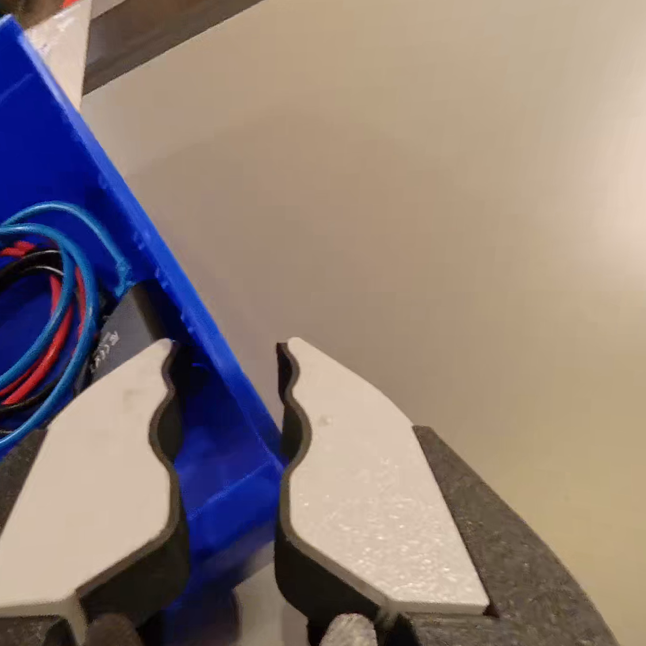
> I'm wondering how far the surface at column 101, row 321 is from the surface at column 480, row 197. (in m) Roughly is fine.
about 0.18 m
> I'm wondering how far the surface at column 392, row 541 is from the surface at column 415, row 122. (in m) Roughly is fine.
about 0.25 m
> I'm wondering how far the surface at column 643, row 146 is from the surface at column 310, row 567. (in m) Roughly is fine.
about 0.24 m
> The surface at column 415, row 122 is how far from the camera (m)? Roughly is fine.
about 0.28 m
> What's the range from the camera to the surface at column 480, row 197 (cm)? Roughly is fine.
about 24 cm
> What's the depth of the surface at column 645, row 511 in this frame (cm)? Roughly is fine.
about 16 cm
